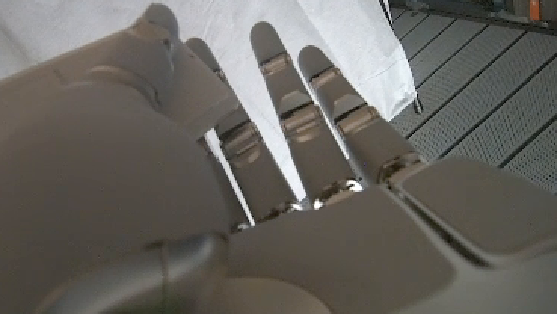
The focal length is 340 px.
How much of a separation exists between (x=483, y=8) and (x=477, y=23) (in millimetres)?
92

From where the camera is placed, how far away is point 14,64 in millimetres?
479

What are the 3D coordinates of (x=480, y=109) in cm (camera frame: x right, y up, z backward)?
(94.3, 21.7, -173.6)

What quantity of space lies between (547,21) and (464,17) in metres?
0.440

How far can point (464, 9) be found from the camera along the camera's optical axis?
84.56 inches

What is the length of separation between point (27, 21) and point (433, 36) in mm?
2237

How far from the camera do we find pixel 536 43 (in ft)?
6.071

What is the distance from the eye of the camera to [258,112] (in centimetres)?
70.5

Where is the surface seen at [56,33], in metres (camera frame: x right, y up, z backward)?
(-0.347, 0.176, -0.469)

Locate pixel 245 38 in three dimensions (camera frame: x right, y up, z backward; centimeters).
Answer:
(-6.6, 20.9, -62.4)

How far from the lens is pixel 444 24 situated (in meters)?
2.216

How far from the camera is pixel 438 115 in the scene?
1.808 m

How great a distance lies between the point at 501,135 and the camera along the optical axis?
5.314ft

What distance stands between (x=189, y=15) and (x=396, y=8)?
7.632 feet

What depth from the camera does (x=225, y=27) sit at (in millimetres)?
597

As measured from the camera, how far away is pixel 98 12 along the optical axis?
1.609ft
